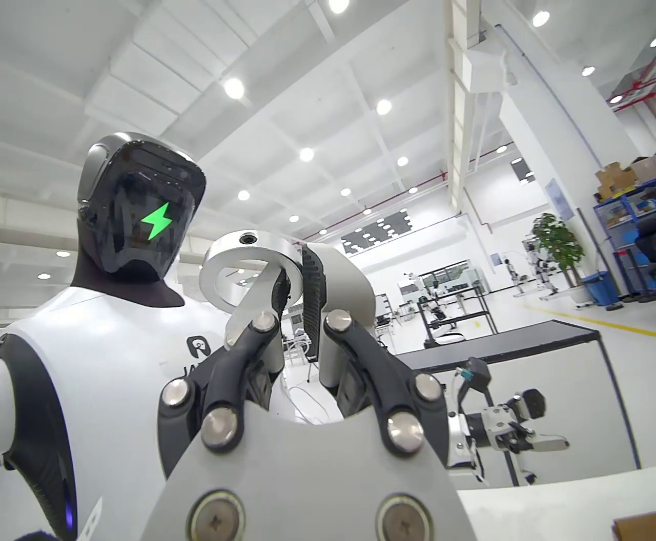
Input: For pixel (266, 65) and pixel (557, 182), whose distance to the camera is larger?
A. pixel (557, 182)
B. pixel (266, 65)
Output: A. pixel (557, 182)
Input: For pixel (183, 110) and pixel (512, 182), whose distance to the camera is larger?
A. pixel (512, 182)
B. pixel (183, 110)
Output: A. pixel (512, 182)
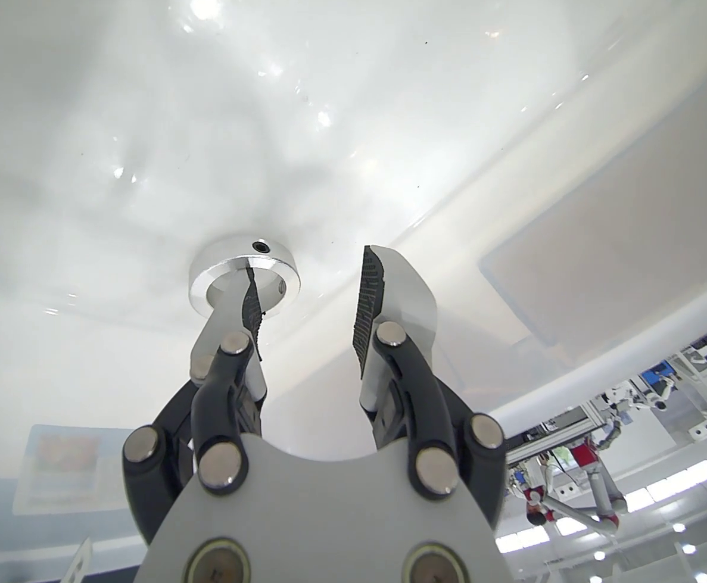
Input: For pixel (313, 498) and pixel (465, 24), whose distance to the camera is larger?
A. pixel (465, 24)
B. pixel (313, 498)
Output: A. pixel (465, 24)
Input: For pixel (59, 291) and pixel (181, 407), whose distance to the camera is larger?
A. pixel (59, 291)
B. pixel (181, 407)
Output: A. pixel (59, 291)
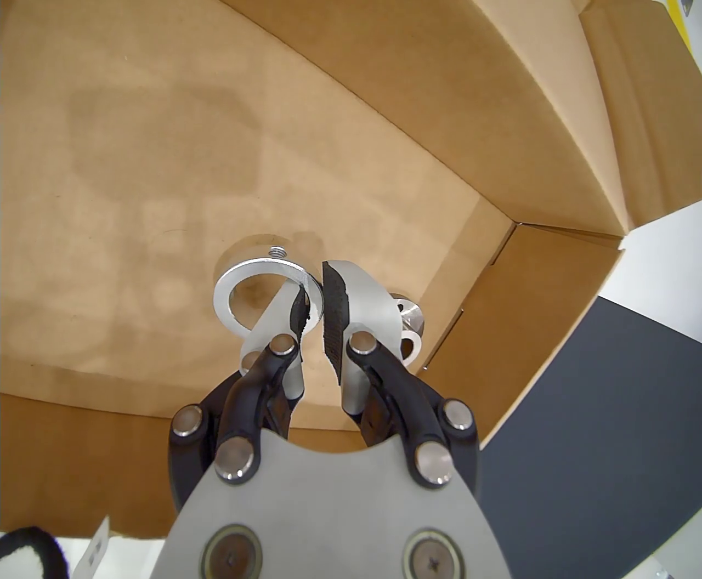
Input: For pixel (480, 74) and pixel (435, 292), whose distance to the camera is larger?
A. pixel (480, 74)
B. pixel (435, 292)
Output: B. pixel (435, 292)
